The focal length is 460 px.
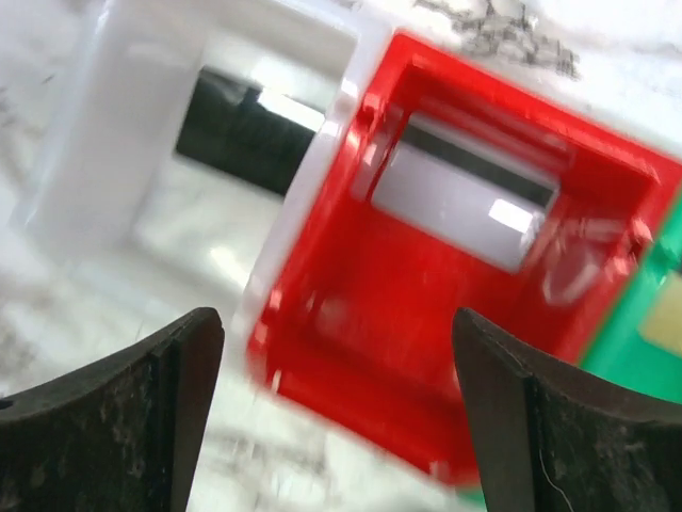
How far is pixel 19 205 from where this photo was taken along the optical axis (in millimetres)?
295

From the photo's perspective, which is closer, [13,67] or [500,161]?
[500,161]

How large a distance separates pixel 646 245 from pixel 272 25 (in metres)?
0.22

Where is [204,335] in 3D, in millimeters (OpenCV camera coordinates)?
(-39, 23, 133)

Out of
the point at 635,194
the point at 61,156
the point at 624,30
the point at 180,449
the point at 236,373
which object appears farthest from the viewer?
the point at 236,373

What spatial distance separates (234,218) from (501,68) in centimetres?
16.8

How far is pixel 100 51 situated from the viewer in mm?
196

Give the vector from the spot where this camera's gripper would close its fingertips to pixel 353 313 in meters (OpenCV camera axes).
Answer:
(0.009, 0.013, 0.117)

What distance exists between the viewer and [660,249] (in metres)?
0.16

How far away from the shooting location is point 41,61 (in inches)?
11.12

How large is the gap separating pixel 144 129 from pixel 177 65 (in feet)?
0.14

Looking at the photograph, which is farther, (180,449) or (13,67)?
(13,67)

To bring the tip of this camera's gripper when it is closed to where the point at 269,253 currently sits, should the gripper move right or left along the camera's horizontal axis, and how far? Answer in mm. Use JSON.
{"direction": "left", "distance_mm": 27}

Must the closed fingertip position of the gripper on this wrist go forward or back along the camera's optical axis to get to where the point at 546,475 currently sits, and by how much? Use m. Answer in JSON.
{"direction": "back", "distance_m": 0.073}

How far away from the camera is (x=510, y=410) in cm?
9.3

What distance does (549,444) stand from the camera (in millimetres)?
75

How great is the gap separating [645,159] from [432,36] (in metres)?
0.13

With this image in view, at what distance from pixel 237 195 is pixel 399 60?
0.439ft

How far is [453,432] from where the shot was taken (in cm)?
24.1

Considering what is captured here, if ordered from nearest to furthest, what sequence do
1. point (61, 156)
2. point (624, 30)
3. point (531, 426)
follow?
point (531, 426) → point (61, 156) → point (624, 30)

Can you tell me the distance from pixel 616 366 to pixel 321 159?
0.641 feet

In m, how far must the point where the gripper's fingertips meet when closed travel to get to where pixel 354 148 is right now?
0.07

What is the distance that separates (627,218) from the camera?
171 mm

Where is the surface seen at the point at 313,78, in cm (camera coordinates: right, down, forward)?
(-1.5, -9.8, 25.6)

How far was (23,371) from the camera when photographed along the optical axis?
307 millimetres

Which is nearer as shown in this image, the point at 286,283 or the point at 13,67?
the point at 286,283

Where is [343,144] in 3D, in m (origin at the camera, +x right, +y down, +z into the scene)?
(0.001, -0.043, 0.180)
